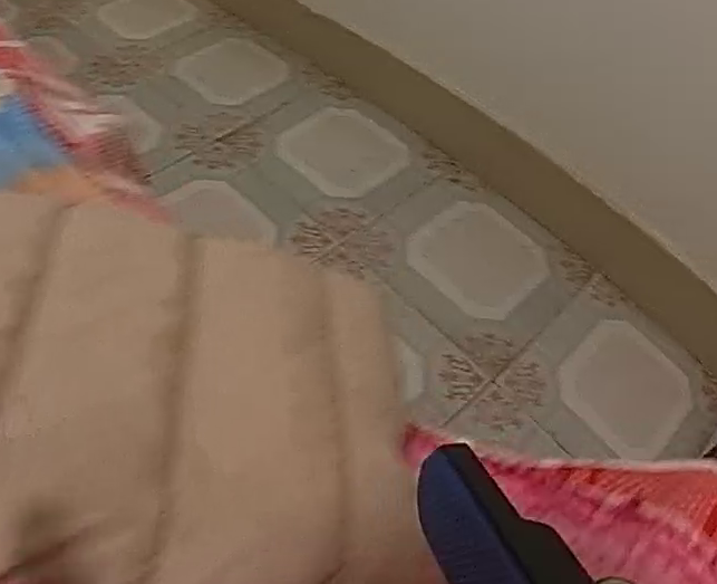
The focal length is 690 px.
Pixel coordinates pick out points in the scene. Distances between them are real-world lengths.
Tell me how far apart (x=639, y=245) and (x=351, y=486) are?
925mm

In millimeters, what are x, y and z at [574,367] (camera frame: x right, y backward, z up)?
(318, -955, -108)

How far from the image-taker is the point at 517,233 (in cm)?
108.3

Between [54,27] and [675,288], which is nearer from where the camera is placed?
[675,288]

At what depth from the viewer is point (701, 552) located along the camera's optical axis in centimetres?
15.8

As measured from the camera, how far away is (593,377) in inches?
37.36

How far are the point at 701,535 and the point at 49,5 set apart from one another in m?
1.570

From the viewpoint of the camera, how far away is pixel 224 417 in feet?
0.588

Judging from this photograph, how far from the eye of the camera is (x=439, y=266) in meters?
1.022

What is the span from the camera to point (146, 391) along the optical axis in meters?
0.178

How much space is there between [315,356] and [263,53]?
46.97 inches

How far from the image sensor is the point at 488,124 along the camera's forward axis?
1.068 meters

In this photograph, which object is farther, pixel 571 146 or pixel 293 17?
pixel 293 17

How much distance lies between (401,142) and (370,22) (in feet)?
0.702

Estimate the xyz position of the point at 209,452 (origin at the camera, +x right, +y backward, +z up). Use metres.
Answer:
(-0.037, -0.170, -0.042)

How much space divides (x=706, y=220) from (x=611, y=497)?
84.1cm

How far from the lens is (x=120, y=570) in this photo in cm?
14.2

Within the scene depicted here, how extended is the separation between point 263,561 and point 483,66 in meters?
0.987

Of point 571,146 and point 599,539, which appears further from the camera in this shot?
point 571,146

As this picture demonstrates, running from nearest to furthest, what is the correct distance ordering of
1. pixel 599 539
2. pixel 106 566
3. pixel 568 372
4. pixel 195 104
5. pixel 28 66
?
pixel 106 566, pixel 599 539, pixel 28 66, pixel 568 372, pixel 195 104

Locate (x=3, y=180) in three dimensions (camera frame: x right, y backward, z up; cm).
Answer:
(-13.1, -22.8, 4.2)

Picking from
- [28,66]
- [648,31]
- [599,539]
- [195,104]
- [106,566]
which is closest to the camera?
[106,566]

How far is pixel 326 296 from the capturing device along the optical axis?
228mm
